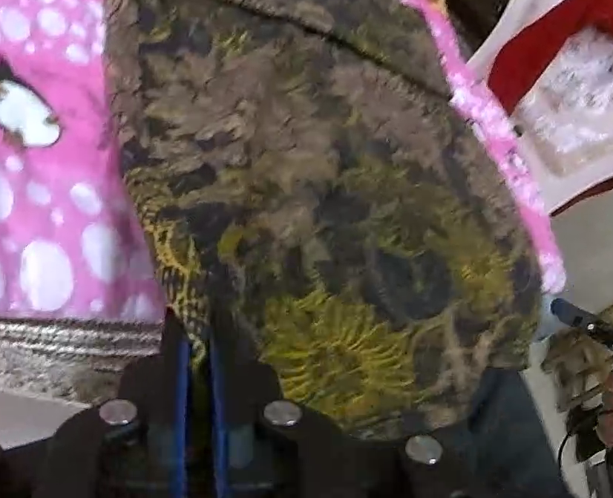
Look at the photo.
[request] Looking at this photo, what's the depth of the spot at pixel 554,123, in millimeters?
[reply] Roughly 847 millimeters.
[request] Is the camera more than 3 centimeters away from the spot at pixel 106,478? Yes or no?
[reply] Yes
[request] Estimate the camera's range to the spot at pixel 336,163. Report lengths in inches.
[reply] That's 11.4 inches.
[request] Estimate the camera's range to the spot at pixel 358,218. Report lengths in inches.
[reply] Roughly 10.6 inches.
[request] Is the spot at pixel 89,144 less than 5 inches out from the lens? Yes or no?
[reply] No
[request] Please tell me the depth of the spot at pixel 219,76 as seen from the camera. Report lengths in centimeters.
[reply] About 25.7 centimeters from the camera.
